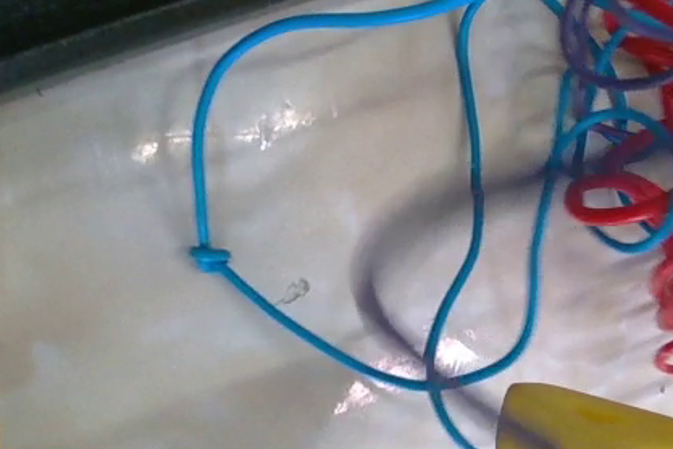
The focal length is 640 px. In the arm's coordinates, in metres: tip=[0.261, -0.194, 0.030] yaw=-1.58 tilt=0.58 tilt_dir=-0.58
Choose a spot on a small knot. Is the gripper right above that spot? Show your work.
Small knot: at (212, 259)
Where the gripper would land: (213, 377)
Offset right in the image ≈ -0.001 m
Offset up in the image ≈ 0.021 m
Image right, in the arm's axes = (cos(yaw), sin(yaw)) = (cos(-1.58), sin(-1.58)) = (-0.009, -1.000)
Image up, in the arm's axes = (-sin(yaw), cos(yaw)) = (1.000, -0.009)
Move = offset right × image right + offset up × image up = -0.001 × (-0.009, -1.000) + 0.021 × (1.000, -0.009) = (0.021, 0.001) m
New position = tip + move = (0.261, -0.194) + (0.021, 0.001) = (0.282, -0.193) m
Distance to move = √(0.021² + 0.001²) = 0.021 m
Lined up (within 0.02 m)? 0.021 ≥ 0.02, so no
